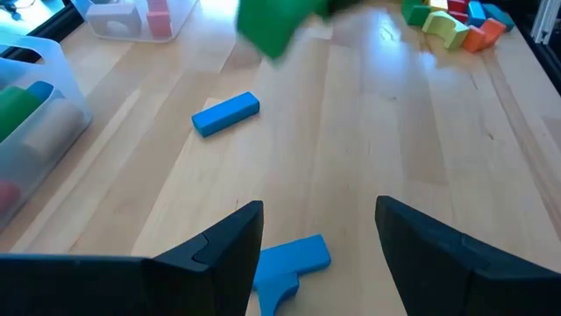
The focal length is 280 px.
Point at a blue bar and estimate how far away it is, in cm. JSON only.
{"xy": [226, 115], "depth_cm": 31.6}
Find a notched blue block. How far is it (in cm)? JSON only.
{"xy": [294, 258], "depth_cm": 22.7}
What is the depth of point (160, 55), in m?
0.395
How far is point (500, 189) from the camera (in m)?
0.295
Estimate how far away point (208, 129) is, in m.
0.309
